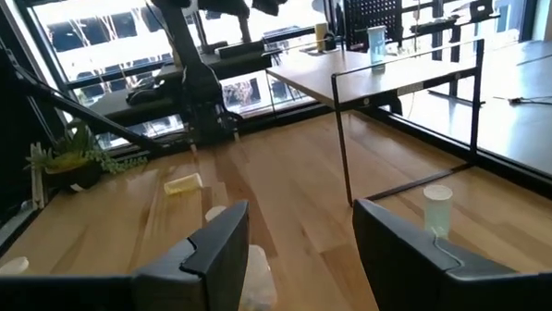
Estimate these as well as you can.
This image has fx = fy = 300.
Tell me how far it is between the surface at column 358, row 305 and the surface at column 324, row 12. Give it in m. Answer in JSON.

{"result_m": 3.87}

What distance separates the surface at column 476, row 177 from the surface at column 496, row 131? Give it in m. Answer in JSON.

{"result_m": 2.35}

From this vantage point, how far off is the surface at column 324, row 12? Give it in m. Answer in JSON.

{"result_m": 3.63}

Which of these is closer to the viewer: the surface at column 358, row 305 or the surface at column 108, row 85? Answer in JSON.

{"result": "surface at column 358, row 305"}

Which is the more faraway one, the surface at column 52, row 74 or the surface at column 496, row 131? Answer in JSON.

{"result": "surface at column 52, row 74"}

